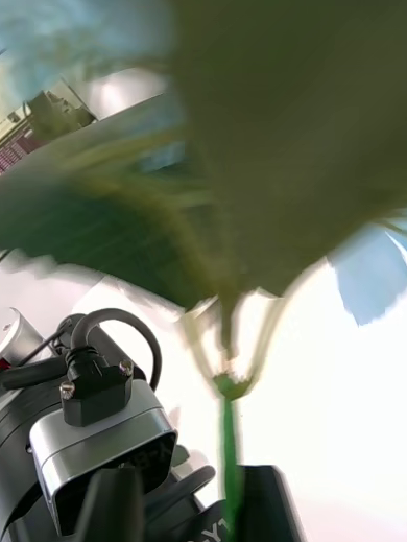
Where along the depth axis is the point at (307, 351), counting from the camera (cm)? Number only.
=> 45.5
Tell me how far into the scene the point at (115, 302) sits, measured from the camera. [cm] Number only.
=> 84.1
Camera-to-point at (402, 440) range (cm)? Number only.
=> 33.5
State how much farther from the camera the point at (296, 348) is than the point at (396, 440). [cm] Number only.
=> 12.9
